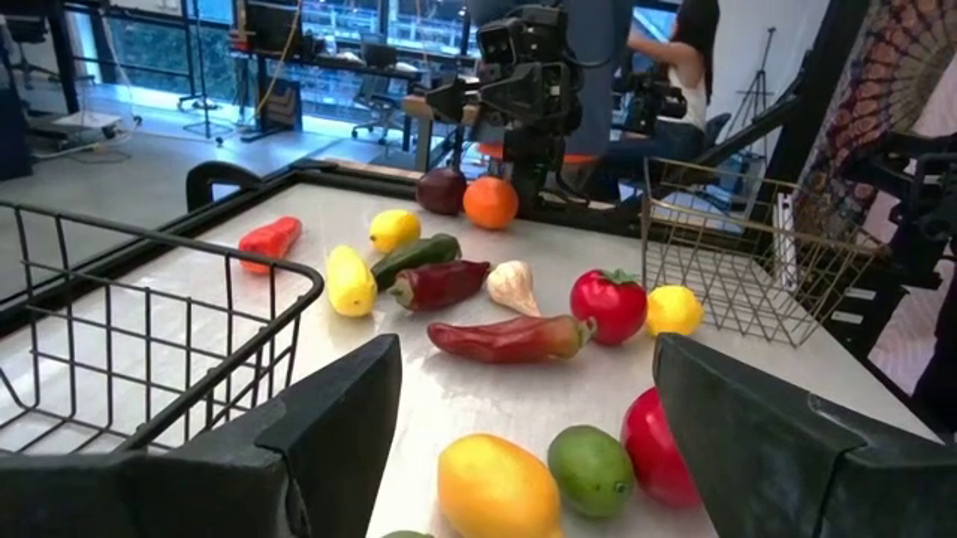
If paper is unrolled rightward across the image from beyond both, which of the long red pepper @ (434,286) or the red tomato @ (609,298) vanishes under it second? the red tomato
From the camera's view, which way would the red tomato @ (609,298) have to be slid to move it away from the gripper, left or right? right
